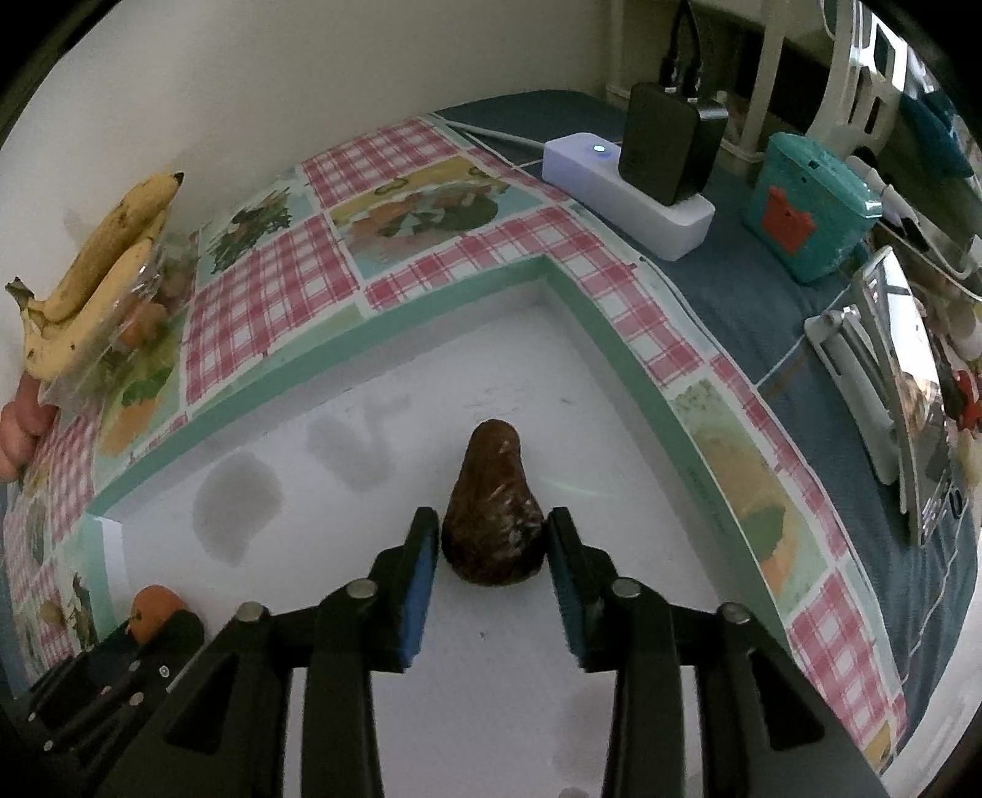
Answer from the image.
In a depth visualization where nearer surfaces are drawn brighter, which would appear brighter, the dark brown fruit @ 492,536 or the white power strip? The dark brown fruit
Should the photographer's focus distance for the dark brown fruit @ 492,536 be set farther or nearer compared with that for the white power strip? Nearer
